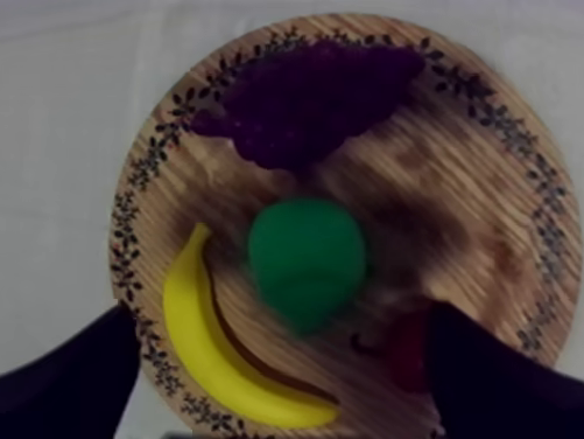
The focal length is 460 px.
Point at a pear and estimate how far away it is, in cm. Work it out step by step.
Position in the image: (308, 263)
Endpoints: (261, 212), (350, 301)
Apparent span = √((350 − 261)² + (301 − 212)²) = 126 px
Actual span ≈ 6.4 cm
Distance = focal length × actual span / apparent span = 460 × 6.4 / 126 = 23.4 cm
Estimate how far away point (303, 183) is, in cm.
27.2
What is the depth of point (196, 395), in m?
0.290
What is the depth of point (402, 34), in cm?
24.5
